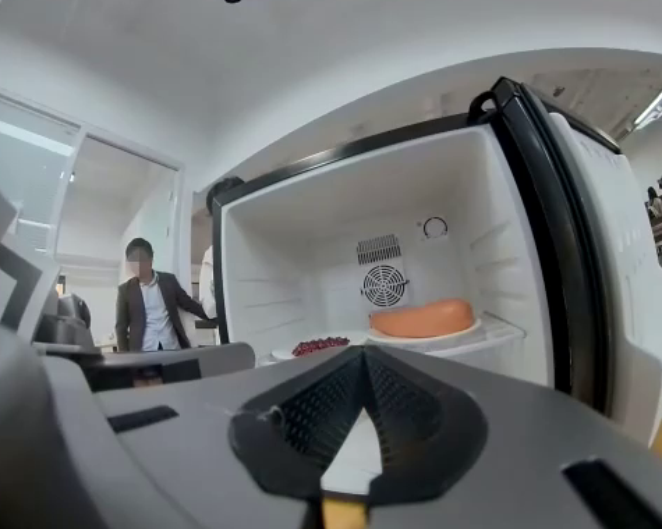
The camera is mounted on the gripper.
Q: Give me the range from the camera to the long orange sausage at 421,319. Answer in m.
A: approximately 0.243 meters
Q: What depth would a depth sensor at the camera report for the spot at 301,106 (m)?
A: approximately 1.225 meters
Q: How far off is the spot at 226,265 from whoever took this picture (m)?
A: approximately 0.288 meters
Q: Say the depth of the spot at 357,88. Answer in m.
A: approximately 1.013 meters
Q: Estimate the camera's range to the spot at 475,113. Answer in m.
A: approximately 0.159 meters
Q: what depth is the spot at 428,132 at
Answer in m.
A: approximately 0.185 meters
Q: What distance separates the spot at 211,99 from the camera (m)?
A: approximately 1.924 meters
